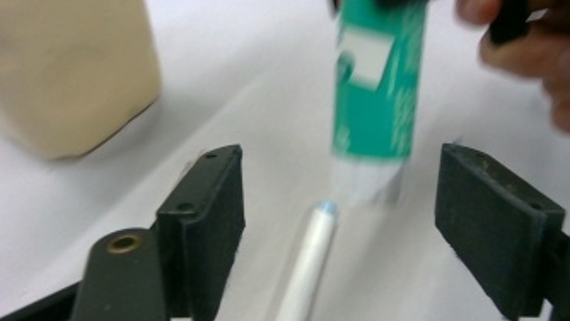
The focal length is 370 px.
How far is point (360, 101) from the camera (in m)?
0.109
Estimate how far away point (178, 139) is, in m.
0.224
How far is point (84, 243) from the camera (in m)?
0.179
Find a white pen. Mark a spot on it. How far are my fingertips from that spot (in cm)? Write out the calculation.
Where the fingertips would meet: pixel (342, 170), depth ≈ 11.4 cm
White pen: pixel (294, 311), depth ≈ 17.2 cm
Ahead = object depth - fingertip depth = 17.2 - 11.4 = 5.8 cm
Right of the fingertips ≈ -1.7 cm
Down from the fingertips ≈ 7.0 cm
Total distance = sqrt(ahead^2 + right^2 + down^2) = sqrt(5.8^2 + (-1.7)^2 + 7.0^2) = 9.2 cm
